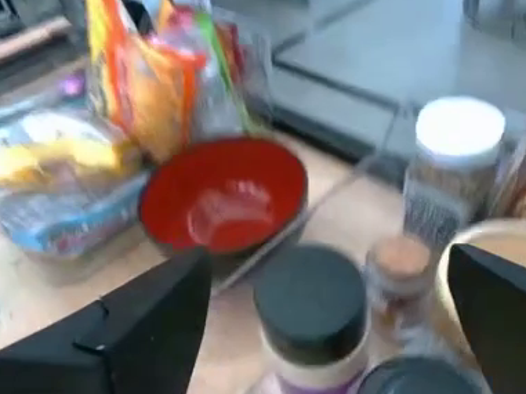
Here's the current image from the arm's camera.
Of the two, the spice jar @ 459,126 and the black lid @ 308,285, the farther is the spice jar.
